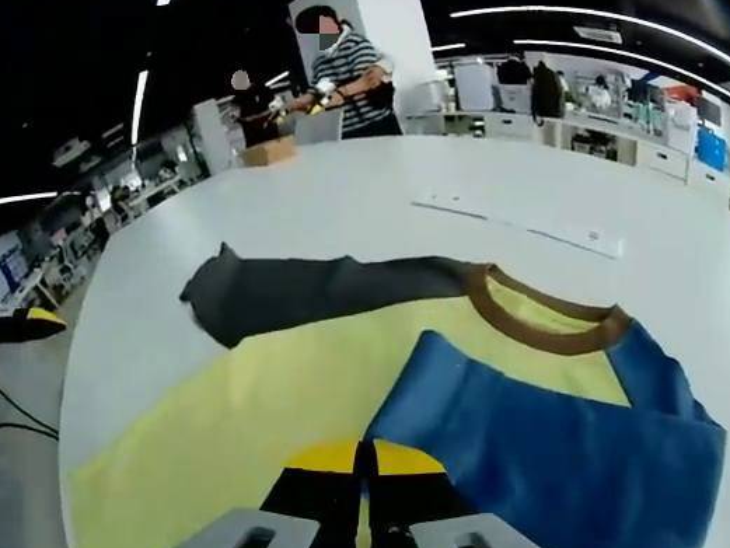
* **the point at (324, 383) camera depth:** 7.1 inches
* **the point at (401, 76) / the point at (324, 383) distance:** 112.0 inches
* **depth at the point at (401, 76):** 89.4 inches
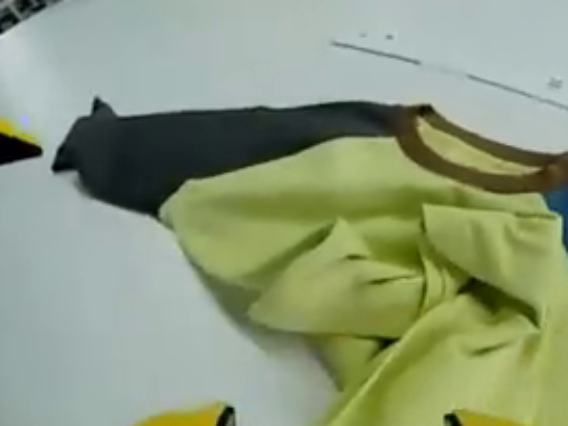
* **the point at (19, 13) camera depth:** 162.1 inches
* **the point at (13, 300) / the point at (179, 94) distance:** 10.9 inches
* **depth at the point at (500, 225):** 7.0 inches
